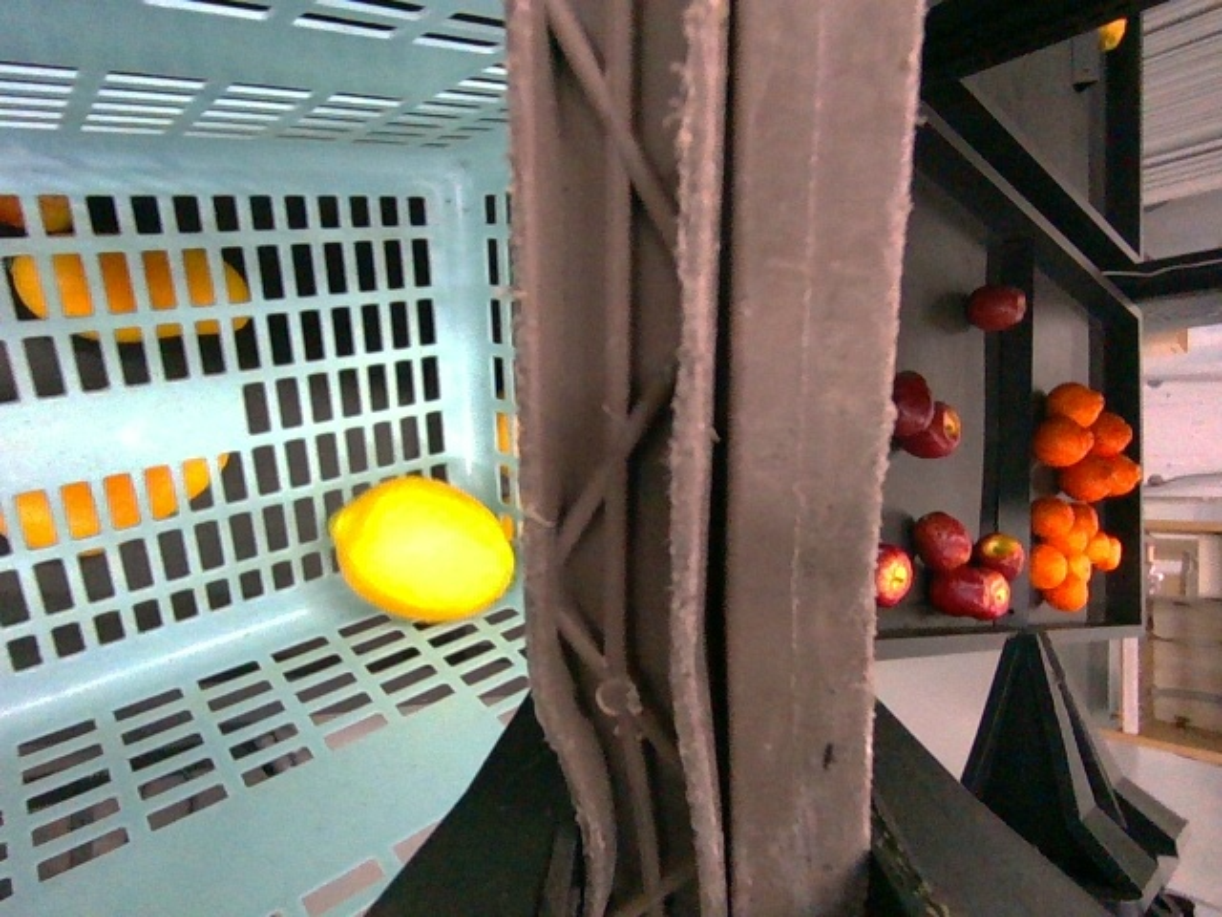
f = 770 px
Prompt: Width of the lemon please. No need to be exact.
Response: 7 centimeters

